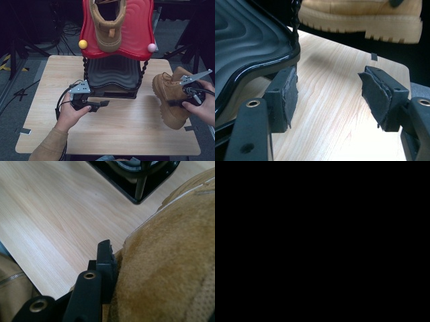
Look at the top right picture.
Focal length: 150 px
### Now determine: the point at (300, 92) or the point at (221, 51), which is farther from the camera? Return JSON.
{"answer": "point at (300, 92)"}

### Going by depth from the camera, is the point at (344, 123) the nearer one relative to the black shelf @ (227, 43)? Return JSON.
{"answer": false}

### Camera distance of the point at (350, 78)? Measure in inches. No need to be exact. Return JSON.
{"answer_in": 16}

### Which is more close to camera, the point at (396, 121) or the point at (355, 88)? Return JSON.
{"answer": "point at (396, 121)"}

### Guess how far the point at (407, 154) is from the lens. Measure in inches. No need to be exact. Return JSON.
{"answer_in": 3}

